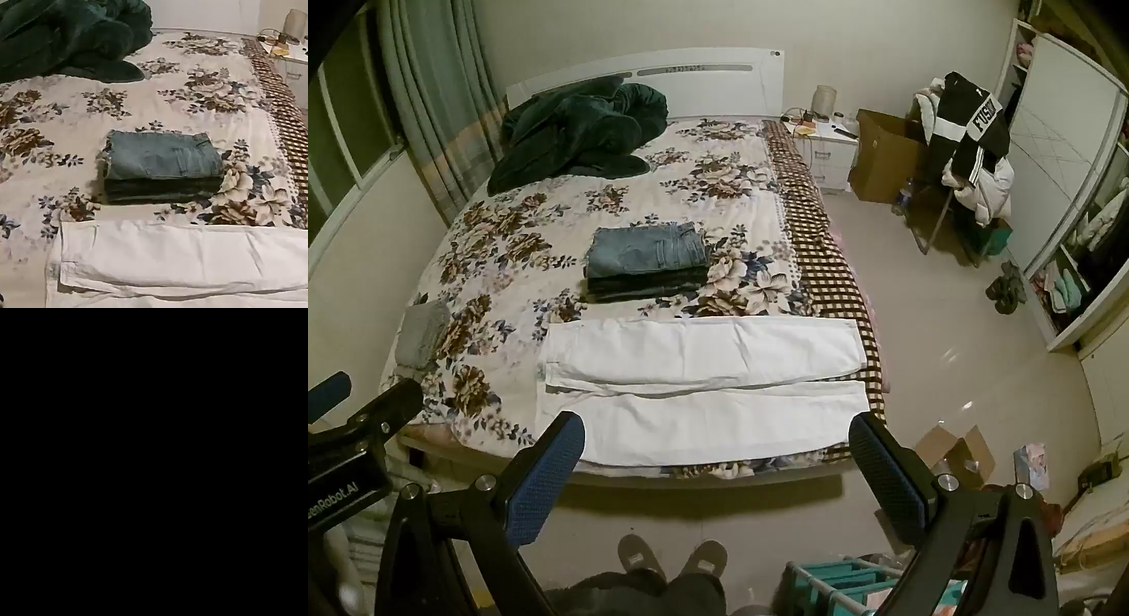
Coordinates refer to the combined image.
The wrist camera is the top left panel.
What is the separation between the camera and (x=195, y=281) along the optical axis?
70.0 cm

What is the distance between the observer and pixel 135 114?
3.872ft

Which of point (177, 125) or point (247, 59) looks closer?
point (177, 125)

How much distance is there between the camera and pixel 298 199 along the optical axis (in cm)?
88.3

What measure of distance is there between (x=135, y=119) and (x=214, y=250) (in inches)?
23.35

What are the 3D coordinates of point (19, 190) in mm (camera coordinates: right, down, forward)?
(-428, 100, 898)

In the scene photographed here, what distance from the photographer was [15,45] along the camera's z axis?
4.449 ft

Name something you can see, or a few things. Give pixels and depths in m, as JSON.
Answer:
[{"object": "floral bed", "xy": [17, 135], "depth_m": 1.085}, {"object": "dark green blanket", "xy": [61, 31], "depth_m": 1.310}]

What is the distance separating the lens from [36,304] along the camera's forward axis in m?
0.653

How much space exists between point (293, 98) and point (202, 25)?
2.906 ft

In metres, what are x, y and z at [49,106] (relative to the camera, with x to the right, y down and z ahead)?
(-0.427, -0.213, 1.215)

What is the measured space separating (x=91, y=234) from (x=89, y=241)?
0.022m

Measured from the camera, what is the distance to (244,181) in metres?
0.929

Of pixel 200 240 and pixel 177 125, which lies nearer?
pixel 200 240

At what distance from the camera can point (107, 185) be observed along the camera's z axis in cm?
82.7

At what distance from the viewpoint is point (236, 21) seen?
6.217 feet

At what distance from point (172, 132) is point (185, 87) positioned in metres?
0.333

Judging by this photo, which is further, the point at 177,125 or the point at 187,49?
the point at 187,49
